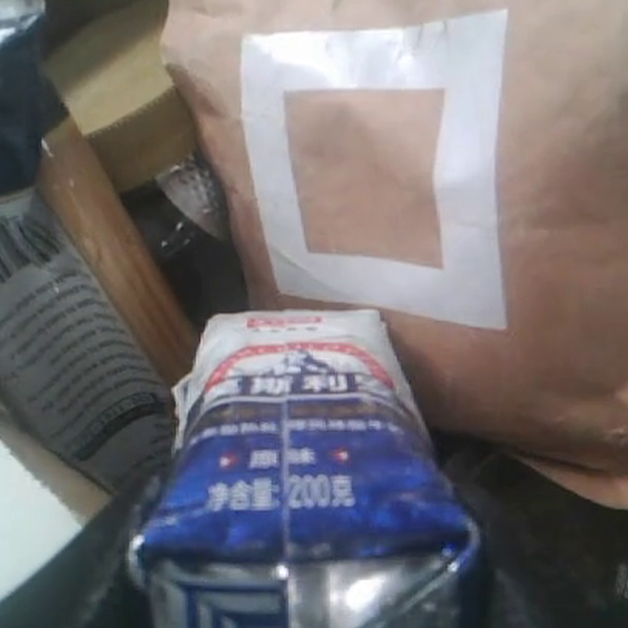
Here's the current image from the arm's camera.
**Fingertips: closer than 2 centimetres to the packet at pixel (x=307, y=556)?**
No.

